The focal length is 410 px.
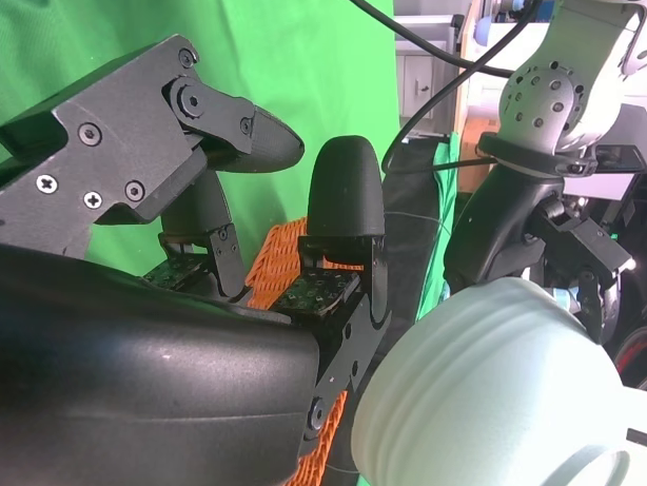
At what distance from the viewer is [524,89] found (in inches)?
9.43

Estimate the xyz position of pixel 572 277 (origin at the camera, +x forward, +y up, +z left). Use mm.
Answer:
(250, -22, -154)

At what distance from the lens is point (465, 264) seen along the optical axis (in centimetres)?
26.8

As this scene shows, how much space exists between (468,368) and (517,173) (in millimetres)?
123

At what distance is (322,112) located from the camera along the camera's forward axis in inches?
19.62

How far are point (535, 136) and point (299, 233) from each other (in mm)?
221

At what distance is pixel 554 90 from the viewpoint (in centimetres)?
22.5

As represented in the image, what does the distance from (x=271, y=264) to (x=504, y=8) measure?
263.7 centimetres

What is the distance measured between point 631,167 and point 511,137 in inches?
4.66

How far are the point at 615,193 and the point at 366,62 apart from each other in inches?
102.93

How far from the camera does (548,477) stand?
0.202 meters

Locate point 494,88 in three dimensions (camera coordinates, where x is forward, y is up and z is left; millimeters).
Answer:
(2260, 865, -956)

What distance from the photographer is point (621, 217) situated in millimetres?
5009

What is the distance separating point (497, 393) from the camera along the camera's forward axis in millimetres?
212

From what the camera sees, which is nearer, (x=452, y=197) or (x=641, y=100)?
(x=452, y=197)

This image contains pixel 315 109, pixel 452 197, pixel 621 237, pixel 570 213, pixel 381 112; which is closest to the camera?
pixel 570 213

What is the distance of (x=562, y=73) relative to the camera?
223 millimetres

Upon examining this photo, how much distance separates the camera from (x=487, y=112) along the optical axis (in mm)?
2340

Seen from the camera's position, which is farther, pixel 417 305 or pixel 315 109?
pixel 417 305

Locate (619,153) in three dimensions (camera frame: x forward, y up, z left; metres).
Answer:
(0.288, 0.064, -0.212)

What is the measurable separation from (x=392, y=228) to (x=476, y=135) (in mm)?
1392

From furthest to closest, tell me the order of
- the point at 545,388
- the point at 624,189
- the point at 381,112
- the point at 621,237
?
1. the point at 621,237
2. the point at 624,189
3. the point at 381,112
4. the point at 545,388
